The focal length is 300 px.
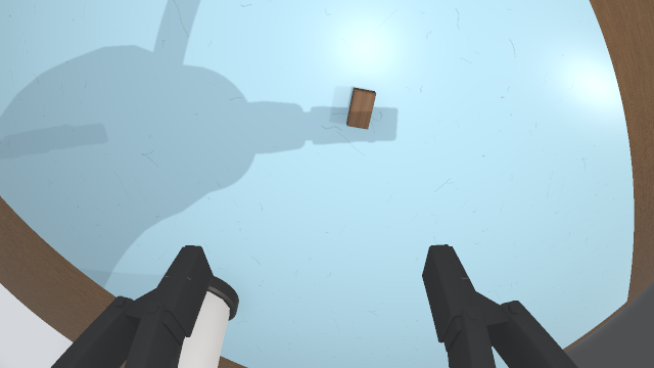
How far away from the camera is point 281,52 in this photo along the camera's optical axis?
0.20 m

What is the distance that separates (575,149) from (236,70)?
0.35 metres

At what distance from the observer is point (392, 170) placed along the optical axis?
0.26 meters

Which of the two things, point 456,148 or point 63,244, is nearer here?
point 456,148

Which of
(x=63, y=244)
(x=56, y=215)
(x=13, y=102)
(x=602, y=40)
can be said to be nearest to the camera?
(x=602, y=40)

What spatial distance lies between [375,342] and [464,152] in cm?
33.2

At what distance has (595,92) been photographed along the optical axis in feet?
0.68

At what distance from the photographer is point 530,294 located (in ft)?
1.23

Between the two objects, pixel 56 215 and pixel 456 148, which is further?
pixel 56 215

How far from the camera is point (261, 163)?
0.832 ft

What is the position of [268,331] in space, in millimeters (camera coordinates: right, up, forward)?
(-88, -221, 401)

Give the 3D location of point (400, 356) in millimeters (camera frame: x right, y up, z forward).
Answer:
(129, -304, 452)

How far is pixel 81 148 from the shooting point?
241 millimetres

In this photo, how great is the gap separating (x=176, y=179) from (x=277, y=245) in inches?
4.89

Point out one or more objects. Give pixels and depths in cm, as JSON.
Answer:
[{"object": "block", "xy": [361, 108], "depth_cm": 21.9}]

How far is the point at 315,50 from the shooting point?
8.05 inches

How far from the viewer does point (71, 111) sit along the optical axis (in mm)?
219

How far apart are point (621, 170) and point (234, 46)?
0.47 metres
